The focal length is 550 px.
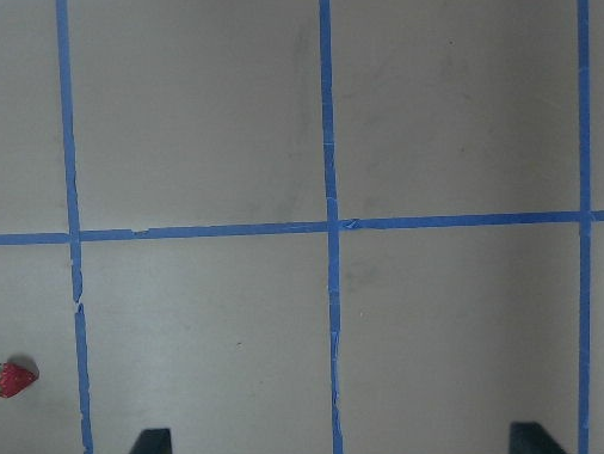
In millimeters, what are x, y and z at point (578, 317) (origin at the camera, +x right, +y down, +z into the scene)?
(264, 86, 531)

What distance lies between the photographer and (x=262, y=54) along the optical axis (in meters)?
0.52

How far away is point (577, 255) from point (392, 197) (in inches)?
7.25

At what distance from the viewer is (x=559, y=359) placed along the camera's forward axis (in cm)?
53.3

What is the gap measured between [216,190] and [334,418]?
9.75 inches

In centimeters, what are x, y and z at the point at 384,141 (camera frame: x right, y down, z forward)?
(7.7, -8.0, 52.1)

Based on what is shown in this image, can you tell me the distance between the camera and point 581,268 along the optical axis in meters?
0.53

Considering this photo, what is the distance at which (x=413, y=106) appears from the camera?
1.702 feet

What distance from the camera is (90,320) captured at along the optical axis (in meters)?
0.53

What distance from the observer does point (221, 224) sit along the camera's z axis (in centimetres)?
52.3

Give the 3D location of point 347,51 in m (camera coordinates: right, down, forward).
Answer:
(0.042, -0.161, 0.515)

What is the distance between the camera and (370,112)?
0.52m

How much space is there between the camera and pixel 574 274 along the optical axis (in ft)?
1.74

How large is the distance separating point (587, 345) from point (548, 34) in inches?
11.65

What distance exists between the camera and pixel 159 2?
0.51m

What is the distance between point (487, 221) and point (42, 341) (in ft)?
1.44

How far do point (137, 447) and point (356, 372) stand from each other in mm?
419

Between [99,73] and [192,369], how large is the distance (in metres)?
0.29
